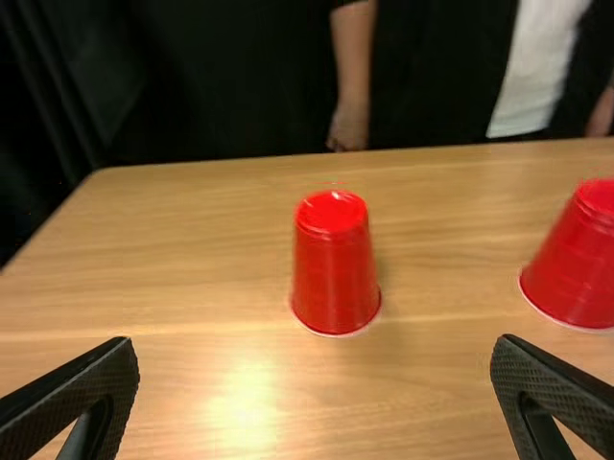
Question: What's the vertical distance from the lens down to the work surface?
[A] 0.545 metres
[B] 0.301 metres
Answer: [B]

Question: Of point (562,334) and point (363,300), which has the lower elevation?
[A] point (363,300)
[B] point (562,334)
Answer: [B]

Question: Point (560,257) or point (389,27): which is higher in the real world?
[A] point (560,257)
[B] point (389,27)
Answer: [B]

